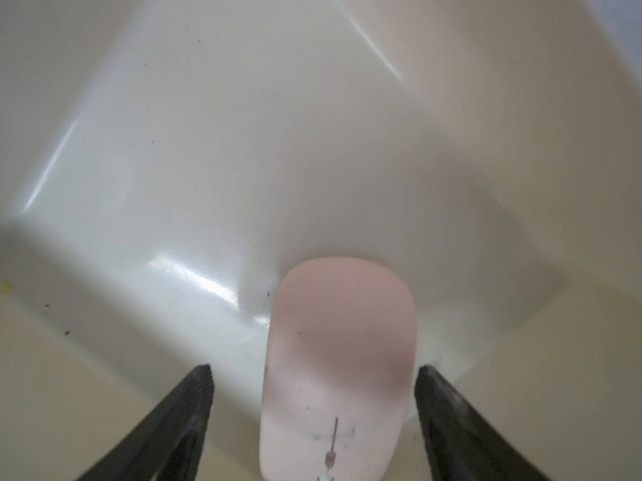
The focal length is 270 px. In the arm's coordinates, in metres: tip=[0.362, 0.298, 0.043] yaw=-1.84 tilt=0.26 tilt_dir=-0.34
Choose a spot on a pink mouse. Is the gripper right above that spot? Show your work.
Pink mouse: pixel (339, 354)
Going straight down, the gripper lands at: (314, 383)
Error right in the picture ≈ 0.009 m
Error up in the picture ≈ 0.009 m
Picture right, in the arm's axes = (cos(yaw), sin(yaw)) = (cos(-1.84), sin(-1.84)) = (-0.266, -0.964)
Picture up, in the arm's axes = (-sin(yaw), cos(yaw)) = (0.964, -0.266)
Move = error right · picture right + error up · picture up = 0.009 · (-0.266, -0.964) + 0.009 · (0.964, -0.266) = (0.006, -0.011) m
Target = tip + move = (0.362, 0.298) + (0.006, -0.011) = (0.368, 0.287) m
Distance to move = √(0.006² + (-0.011)²) = 0.013 m
Lined up (within 0.02 m)? 0.013 < 0.02, so yes
